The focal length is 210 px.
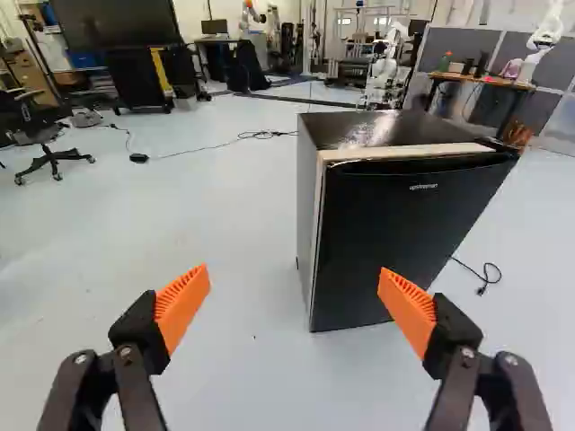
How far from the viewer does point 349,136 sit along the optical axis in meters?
0.576

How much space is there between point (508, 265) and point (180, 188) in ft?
7.910

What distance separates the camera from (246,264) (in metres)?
1.221

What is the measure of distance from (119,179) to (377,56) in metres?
3.077

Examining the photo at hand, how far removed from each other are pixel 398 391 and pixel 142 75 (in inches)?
188.07

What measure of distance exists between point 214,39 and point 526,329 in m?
6.699

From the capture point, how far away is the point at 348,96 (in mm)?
4816

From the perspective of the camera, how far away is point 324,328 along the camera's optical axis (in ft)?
3.014

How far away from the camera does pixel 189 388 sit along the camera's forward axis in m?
0.767

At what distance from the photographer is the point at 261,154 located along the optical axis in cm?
242.0

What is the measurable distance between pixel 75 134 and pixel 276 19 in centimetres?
582.9

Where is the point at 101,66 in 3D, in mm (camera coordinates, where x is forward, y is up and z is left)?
(3465, 2641, 3266)

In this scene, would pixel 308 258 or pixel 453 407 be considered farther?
pixel 308 258

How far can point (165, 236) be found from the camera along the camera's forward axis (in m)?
1.390

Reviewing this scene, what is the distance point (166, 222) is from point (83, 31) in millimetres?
3139

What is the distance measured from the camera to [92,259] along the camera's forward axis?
1233mm

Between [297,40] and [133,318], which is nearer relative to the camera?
[133,318]

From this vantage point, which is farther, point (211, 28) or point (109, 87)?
point (211, 28)

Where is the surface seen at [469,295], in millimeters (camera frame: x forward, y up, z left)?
(1092, -367, -889)

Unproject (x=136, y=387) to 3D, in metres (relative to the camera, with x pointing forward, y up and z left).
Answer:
(0.087, -0.068, 0.066)

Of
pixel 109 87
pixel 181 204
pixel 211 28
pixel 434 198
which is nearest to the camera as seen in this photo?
pixel 434 198

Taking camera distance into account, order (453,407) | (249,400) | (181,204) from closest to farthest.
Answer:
1. (453,407)
2. (249,400)
3. (181,204)

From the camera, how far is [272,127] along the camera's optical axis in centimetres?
315.1
